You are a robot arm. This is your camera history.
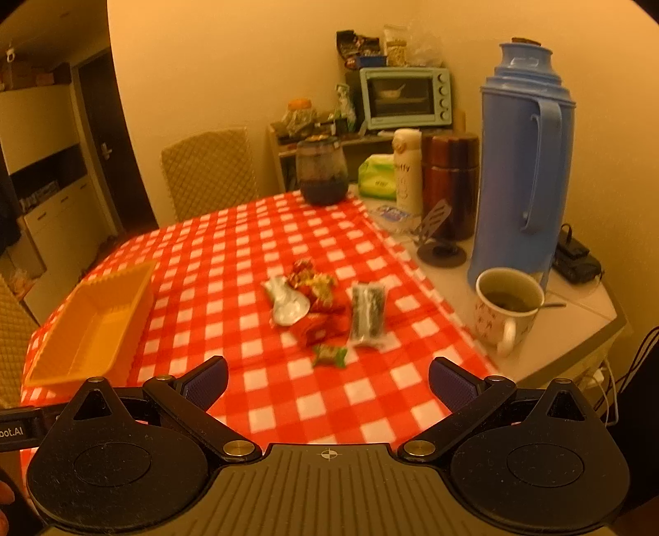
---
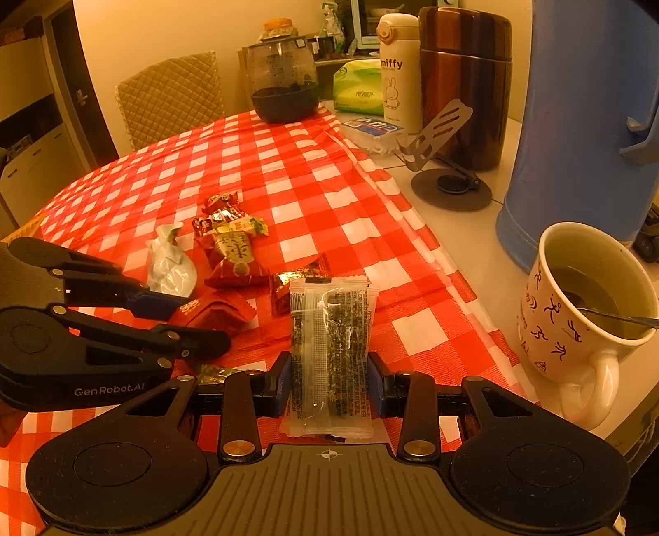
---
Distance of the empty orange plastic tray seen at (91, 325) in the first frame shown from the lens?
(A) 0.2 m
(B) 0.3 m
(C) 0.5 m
C
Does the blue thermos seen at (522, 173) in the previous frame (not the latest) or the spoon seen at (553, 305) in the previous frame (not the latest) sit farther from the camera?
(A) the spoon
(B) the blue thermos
A
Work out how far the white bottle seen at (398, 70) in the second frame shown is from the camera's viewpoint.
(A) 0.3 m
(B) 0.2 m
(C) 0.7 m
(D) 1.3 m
A
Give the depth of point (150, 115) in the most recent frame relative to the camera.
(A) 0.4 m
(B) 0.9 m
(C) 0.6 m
B
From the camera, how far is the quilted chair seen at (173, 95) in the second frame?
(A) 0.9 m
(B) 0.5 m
A
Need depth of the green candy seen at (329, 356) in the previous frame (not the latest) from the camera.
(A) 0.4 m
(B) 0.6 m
A
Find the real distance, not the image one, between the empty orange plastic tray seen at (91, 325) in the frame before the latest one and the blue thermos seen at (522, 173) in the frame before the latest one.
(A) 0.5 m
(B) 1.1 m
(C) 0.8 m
C
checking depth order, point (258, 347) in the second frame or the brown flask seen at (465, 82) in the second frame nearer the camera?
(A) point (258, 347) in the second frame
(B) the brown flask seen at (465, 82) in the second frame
A
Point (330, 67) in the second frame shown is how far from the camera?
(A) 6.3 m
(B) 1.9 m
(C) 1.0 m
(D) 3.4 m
C
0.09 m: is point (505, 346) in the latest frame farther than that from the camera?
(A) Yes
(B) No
A
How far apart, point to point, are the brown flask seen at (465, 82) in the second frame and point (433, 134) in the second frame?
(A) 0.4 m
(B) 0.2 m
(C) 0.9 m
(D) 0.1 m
D
